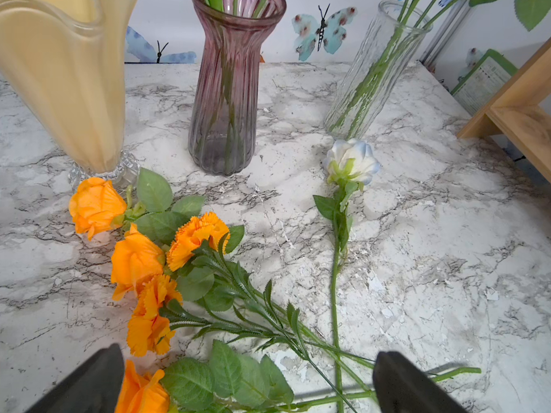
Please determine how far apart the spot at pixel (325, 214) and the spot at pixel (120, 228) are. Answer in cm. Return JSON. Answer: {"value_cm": 29.2}
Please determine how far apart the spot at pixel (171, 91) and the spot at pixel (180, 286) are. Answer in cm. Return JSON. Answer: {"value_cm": 35.9}
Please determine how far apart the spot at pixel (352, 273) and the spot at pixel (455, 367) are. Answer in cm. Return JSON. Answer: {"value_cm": 15.6}
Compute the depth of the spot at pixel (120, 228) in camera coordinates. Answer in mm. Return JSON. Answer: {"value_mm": 328}
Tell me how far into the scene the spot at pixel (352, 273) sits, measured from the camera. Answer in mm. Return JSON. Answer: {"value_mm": 390}
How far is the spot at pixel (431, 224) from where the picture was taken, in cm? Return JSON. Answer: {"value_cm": 48.0}
